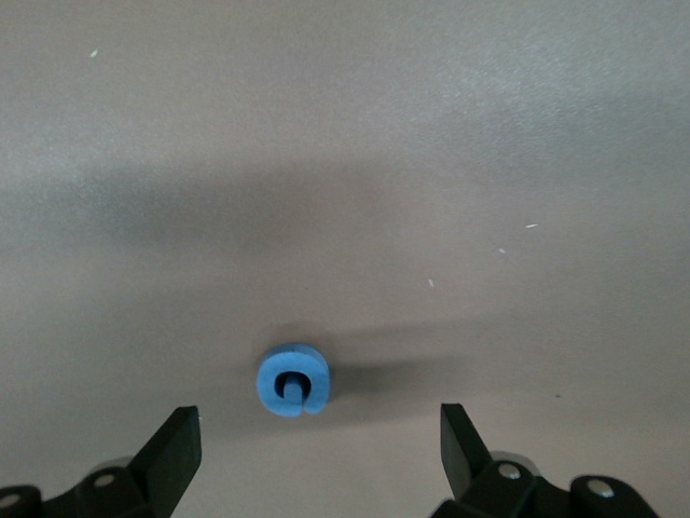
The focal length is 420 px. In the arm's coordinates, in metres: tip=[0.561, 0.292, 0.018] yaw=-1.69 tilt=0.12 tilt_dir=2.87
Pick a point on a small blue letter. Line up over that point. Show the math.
Small blue letter: at (292, 379)
Spot straight below the gripper: (322, 389)
Error right in the image ≈ -0.013 m
Error up in the image ≈ 0.004 m
Image right, in the arm's axes = (cos(yaw), sin(yaw)) = (cos(-1.69), sin(-1.69)) = (-0.119, -0.993)
Image up, in the arm's axes = (-sin(yaw), cos(yaw)) = (0.993, -0.119)
Move = error right · image right + error up · image up = -0.013 · (-0.119, -0.993) + 0.004 · (0.993, -0.119) = (0.006, 0.012) m
New position = tip + move = (0.561, 0.292) + (0.006, 0.012) = (0.567, 0.304) m
Length of the move = √(0.006² + 0.012²) = 0.013 m
Lined up before the move (within 0.02 m)? 0.013 < 0.02, so yes
